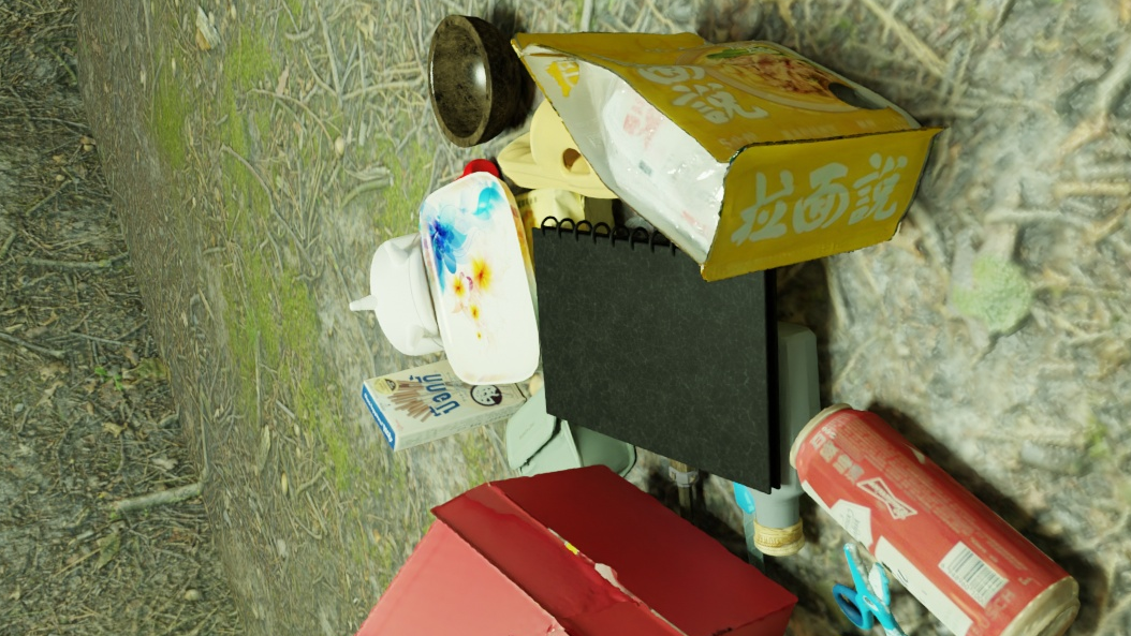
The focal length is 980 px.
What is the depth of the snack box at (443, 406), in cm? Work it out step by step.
Edges: (379, 427), (518, 386)
Physical size ≈ 15.0 cm
Size in pixels = √((518 − 379)² + (427 − 386)²) = 145 px
Distance from the camera = focal length × physical size / size in pixels = 980 × 15.0 / 145 = 101.4 cm
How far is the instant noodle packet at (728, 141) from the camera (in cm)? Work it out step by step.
Edges: (513, 43), (897, 231)
Physical size ≈ 26.2 cm
Size in pixels = √((897 − 513)² + (231 − 43)²) = 428 px
Distance from the camera = focal length × physical size / size in pixels = 980 × 26.2 / 428 = 60.0 cm
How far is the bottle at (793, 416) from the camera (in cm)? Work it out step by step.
Edges: (799, 324), (771, 556)
Physical size ≈ 16.4 cm
Size in pixels = √((799 − 771)² + (556 − 324)²) = 234 px
Distance from the camera = focal length × physical size / size in pixels = 980 × 16.4 / 234 = 68.7 cm
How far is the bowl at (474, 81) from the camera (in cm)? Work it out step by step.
Edges: (468, 16), (468, 147)
Physical size ≈ 12.4 cm
Size in pixels = 147 − 16 = 131 px
Distance from the camera = focal length × physical size / size in pixels = 980 × 12.4 / 131 = 92.8 cm
